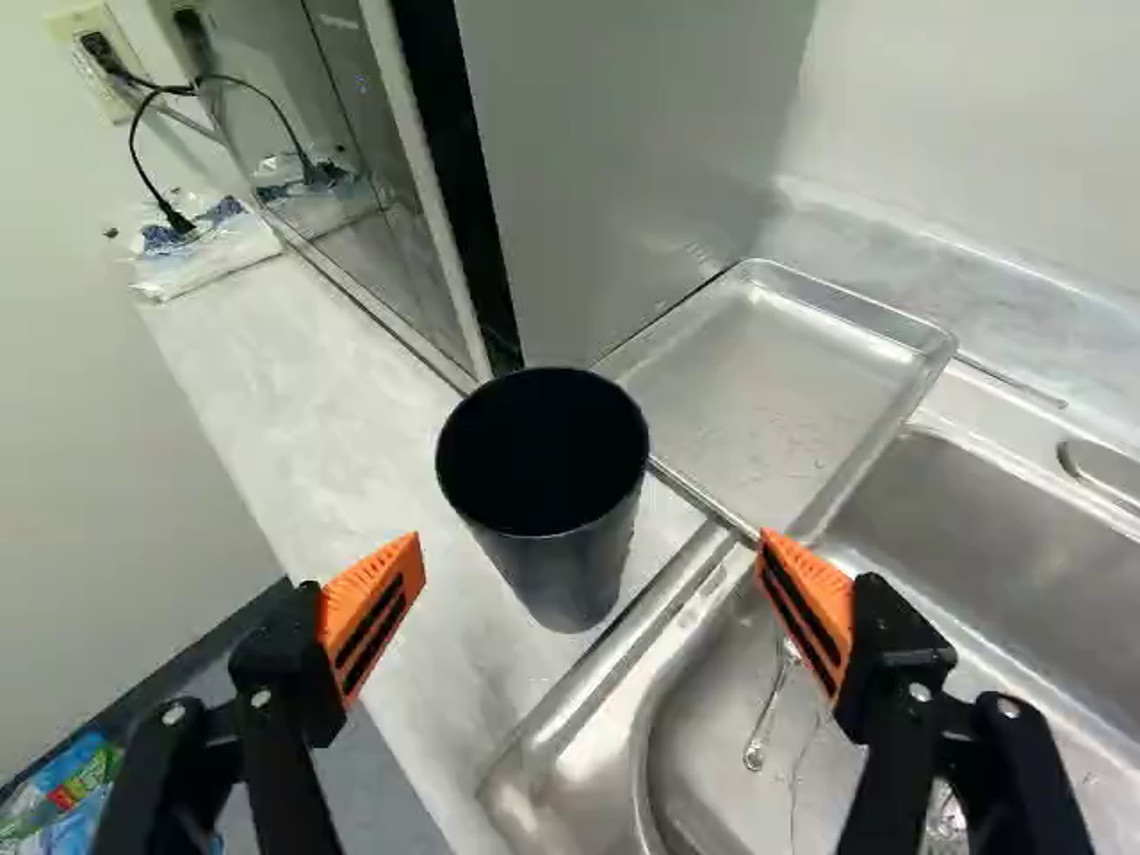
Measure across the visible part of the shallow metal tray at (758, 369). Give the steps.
Actual size ~ 23.5 cm
Endpoints: (678, 308), (874, 458)
Size in pixels = sqrt((874 - 678)**2 + (458 - 308)**2) = 247 px
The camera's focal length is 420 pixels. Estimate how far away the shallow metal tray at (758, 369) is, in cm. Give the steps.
Distance from the camera = focal length * actual size / size in pixels = 420 * 23.5 / 247 = 40.0 cm
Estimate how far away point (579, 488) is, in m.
0.25
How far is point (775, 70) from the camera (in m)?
0.34
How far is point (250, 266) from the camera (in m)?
0.57
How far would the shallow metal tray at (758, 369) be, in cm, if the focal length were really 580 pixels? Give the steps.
Distance from the camera = focal length * actual size / size in pixels = 580 * 23.5 / 247 = 55.2 cm
